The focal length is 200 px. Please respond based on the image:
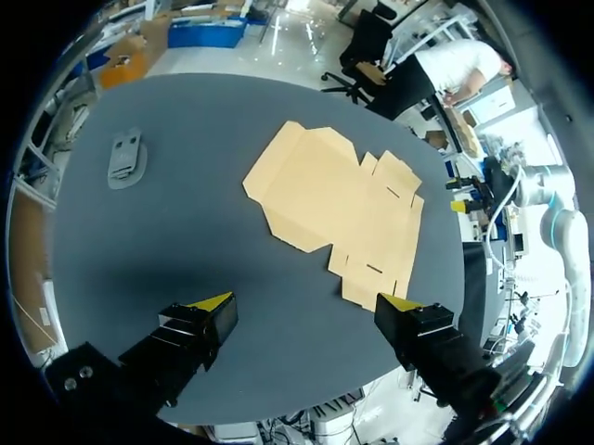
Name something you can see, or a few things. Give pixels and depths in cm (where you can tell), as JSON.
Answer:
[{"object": "stand", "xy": [125, 158]}, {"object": "box", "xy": [339, 198], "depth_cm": 36.3}]

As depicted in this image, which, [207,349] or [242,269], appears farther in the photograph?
[242,269]

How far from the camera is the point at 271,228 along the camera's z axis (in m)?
0.298

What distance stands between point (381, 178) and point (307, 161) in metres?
0.194

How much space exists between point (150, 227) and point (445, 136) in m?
2.218

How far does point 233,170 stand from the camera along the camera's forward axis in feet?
0.951

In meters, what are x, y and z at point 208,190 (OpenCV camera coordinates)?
(-0.147, -0.059, 0.268)

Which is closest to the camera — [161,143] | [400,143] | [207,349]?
[207,349]

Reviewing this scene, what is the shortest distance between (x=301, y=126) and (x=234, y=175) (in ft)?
0.584

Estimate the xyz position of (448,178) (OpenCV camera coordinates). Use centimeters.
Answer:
(60.0, -21.1, 63.6)

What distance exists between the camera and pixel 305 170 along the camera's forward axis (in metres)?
0.345

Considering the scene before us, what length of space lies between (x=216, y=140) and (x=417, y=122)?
9.641ft

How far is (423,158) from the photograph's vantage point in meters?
0.557

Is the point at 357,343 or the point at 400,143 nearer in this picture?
the point at 357,343

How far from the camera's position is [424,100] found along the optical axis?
2360 mm

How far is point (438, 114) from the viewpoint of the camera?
102.6 cm

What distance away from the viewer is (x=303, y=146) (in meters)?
0.354

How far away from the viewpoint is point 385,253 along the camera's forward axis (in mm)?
389
